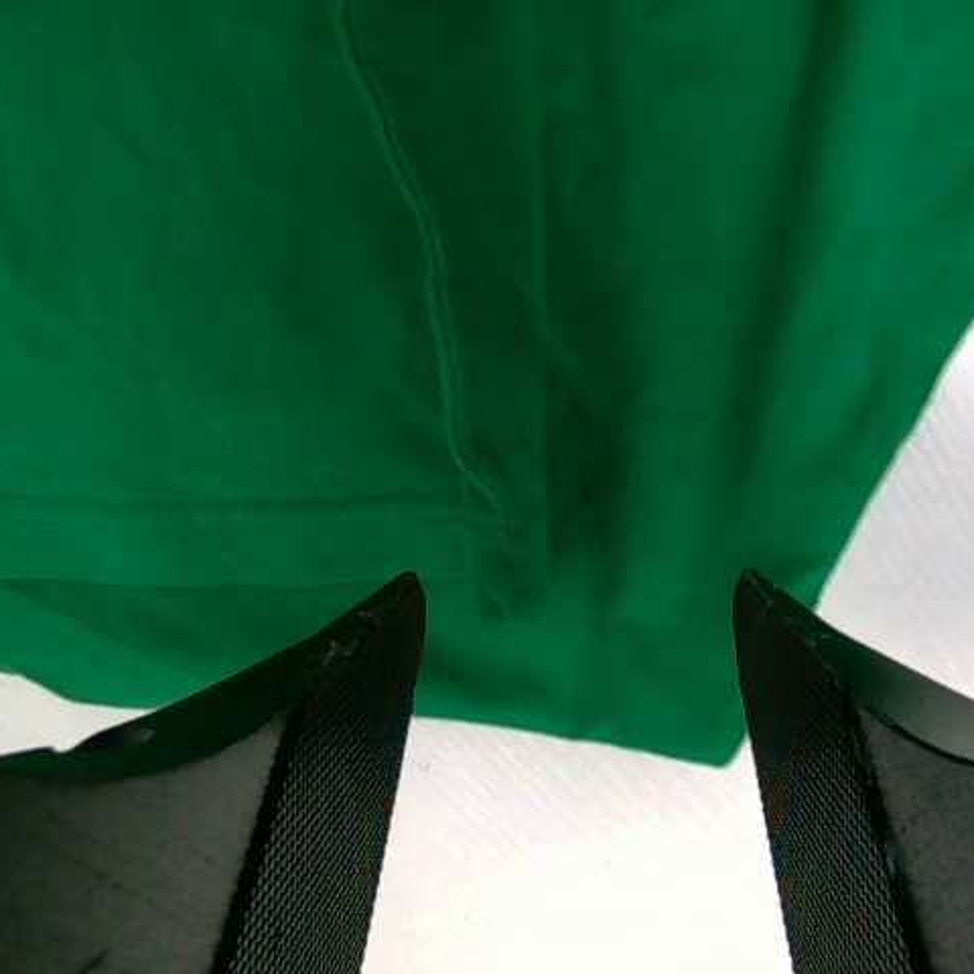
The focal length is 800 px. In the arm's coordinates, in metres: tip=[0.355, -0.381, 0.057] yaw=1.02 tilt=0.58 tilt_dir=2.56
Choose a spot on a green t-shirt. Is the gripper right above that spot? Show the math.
Green t-shirt: pixel (563, 309)
Where the gripper would land: (568, 516)
Offset right in the picture ≈ 0.000 m
Offset up in the picture ≈ 0.047 m
Picture right, in the arm's axes = (cos(yaw), sin(yaw)) = (cos(1.02), sin(1.02)) = (0.523, 0.852)
Picture up, in the arm's axes = (-sin(yaw), cos(yaw)) = (-0.852, 0.523)
Move = offset right × picture right + offset up × picture up = 0.000 × (0.523, 0.852) + 0.047 × (-0.852, 0.523) = (-0.040, 0.025) m
Goal = tip + move = (0.355, -0.381) + (-0.040, 0.025) = (0.315, -0.356) m
Distance to move = √((-0.040)² + 0.025²) = 0.047 m
Lined up (within 0.02 m)? 0.047 ≥ 0.02, so no
